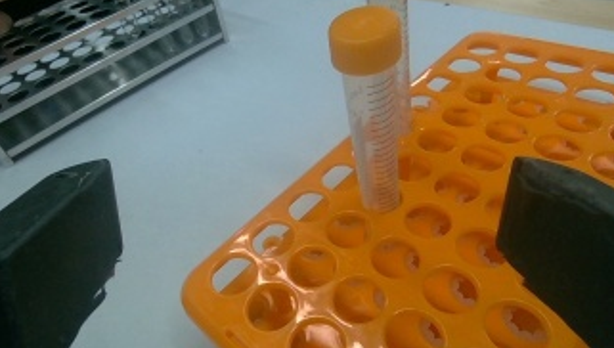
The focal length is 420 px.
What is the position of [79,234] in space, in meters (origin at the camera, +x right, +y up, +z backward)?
(-0.042, -0.011, -0.073)

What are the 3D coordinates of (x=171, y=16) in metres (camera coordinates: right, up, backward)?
(-0.131, 0.152, -0.393)

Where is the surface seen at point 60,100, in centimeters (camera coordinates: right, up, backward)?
(-21.5, 6.4, -34.7)

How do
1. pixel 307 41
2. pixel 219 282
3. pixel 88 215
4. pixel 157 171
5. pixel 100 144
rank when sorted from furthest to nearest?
pixel 307 41
pixel 100 144
pixel 157 171
pixel 219 282
pixel 88 215

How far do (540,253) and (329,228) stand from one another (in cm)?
10.1

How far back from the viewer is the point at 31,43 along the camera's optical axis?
32.5 centimetres

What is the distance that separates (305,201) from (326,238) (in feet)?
0.110

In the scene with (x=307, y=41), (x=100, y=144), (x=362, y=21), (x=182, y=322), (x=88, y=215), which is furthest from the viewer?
(x=307, y=41)

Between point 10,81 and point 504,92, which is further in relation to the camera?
point 10,81

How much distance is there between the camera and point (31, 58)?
0.311m

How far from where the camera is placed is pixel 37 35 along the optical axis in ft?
1.104

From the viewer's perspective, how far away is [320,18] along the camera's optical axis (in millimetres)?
444

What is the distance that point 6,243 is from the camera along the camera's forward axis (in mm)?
58

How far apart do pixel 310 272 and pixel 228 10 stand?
0.420 m

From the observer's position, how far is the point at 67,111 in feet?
1.147

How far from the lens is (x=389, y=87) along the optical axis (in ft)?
0.432

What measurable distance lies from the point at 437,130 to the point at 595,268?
0.143 metres

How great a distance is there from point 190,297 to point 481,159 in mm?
140

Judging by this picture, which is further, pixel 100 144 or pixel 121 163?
pixel 100 144

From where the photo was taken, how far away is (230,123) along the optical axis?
32.7 cm

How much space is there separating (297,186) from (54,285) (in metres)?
0.136

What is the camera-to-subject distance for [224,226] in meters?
0.249

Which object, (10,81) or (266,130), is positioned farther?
(10,81)
